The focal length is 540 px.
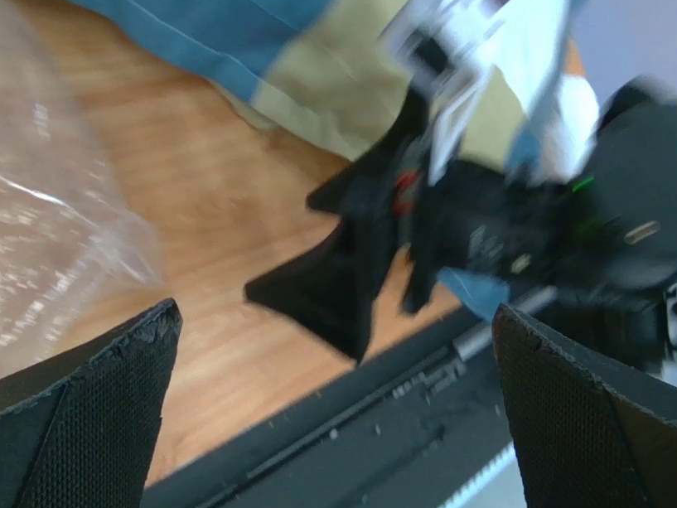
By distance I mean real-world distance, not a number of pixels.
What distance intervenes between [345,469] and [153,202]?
26.4 centimetres

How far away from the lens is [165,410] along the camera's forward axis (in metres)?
0.38

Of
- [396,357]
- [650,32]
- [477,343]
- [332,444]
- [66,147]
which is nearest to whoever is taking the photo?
[66,147]

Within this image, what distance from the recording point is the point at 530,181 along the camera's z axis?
259 millimetres

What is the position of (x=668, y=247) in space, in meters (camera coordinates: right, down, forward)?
(0.113, -0.002, 0.182)

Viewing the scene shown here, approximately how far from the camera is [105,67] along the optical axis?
1.269 ft

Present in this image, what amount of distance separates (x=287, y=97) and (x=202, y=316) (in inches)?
6.93

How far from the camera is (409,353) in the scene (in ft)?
1.65

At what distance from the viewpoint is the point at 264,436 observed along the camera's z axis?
1.369 ft

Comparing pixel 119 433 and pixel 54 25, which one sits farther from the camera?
pixel 54 25

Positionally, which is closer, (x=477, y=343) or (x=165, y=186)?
(x=165, y=186)

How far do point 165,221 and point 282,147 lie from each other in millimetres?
122

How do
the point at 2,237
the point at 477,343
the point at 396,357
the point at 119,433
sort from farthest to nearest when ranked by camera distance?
the point at 477,343
the point at 396,357
the point at 2,237
the point at 119,433

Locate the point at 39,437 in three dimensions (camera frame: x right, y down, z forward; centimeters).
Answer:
(-4.5, 2.7, 8.0)

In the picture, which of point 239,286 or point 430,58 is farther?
point 239,286

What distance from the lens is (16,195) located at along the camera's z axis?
0.34 metres

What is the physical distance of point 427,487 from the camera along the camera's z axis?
19.15 inches

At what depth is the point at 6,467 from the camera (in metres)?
0.07

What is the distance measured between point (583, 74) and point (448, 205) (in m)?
0.62

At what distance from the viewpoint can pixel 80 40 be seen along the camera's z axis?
0.38 metres

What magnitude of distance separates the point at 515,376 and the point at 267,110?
0.32m

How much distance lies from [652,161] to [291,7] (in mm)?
247

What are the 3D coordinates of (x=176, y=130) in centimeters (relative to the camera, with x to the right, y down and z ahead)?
(-12.4, -9.5, 41.0)
